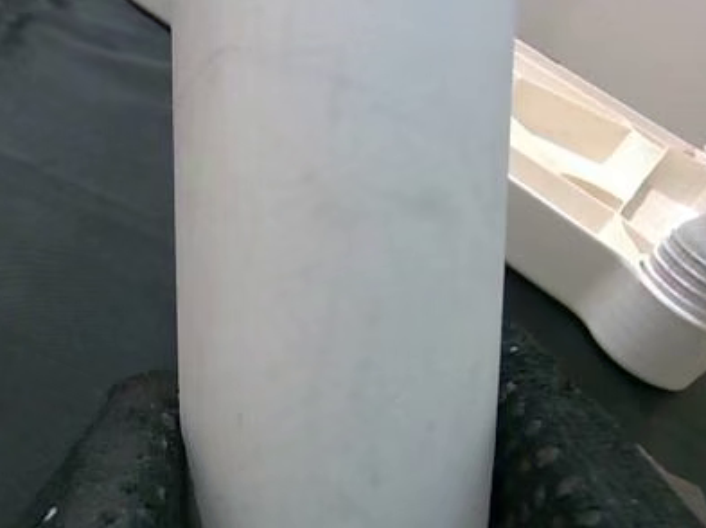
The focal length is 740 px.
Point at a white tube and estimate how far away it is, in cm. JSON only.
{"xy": [344, 26], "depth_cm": 6.5}
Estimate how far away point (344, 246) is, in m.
0.066
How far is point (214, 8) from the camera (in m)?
0.069
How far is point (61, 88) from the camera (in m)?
0.352
